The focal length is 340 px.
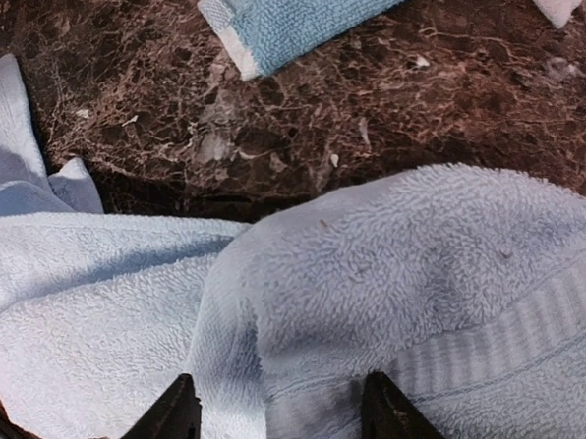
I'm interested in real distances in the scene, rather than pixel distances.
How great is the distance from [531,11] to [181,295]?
16.3 centimetres

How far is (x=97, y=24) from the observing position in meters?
0.118

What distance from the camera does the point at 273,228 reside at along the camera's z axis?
0.310 feet

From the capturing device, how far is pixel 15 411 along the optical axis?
0.405 feet

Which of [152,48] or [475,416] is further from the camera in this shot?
[152,48]

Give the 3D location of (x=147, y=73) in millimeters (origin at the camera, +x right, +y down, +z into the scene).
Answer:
(-57, -58, 116)

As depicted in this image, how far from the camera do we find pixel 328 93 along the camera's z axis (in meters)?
0.105

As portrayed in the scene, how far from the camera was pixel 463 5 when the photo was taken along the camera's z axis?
0.091 m

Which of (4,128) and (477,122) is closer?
(477,122)

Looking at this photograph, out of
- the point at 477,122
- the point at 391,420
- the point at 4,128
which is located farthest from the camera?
the point at 4,128

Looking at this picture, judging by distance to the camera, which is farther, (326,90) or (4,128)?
(4,128)

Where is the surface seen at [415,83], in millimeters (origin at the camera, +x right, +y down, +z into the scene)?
(40, -44, 99)

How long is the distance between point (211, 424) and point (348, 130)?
11.3cm

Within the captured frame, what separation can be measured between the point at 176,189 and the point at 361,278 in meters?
0.075

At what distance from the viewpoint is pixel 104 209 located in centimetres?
12.8

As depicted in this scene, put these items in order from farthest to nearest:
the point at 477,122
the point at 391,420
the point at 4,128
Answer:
the point at 4,128 → the point at 477,122 → the point at 391,420

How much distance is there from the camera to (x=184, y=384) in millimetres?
82

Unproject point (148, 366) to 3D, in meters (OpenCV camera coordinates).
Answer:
(-0.053, 0.055, 0.110)

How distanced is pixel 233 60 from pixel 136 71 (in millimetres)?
44

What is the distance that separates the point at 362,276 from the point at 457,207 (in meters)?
0.033

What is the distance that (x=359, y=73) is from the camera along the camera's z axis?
4.02 inches

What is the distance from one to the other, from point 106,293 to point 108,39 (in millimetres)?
107

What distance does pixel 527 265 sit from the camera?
0.080 meters
